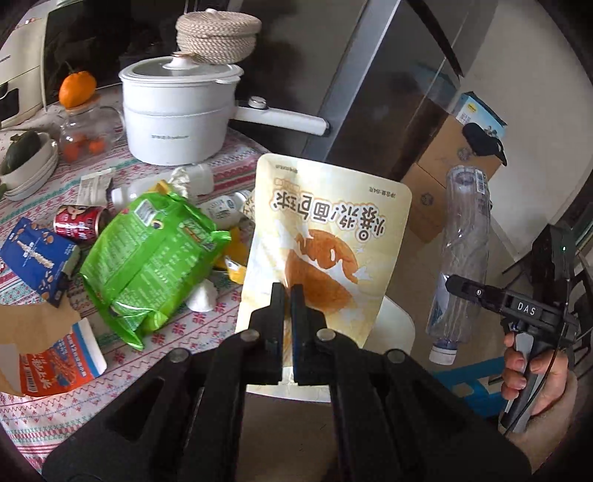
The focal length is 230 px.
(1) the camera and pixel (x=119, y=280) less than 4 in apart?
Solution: no
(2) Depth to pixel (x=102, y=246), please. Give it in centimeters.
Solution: 21.3 cm
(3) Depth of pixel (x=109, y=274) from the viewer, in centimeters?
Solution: 20.3 cm
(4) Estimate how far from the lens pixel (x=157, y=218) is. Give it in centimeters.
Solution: 23.8 cm
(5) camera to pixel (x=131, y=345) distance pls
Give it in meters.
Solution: 0.185 m
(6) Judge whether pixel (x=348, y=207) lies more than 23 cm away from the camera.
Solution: no
